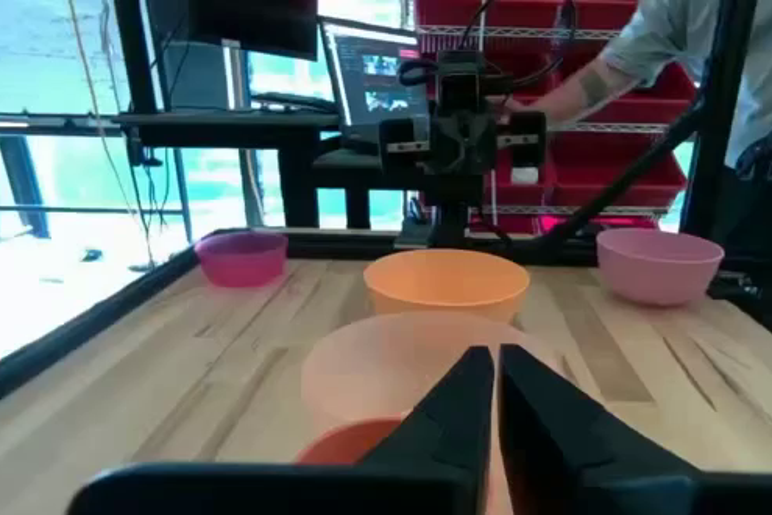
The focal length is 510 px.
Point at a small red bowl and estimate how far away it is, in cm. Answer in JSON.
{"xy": [242, 256], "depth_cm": 64.1}
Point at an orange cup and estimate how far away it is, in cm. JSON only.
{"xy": [426, 280], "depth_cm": 54.5}
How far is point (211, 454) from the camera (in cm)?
35.3
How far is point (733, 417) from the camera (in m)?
0.409
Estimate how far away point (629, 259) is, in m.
0.609
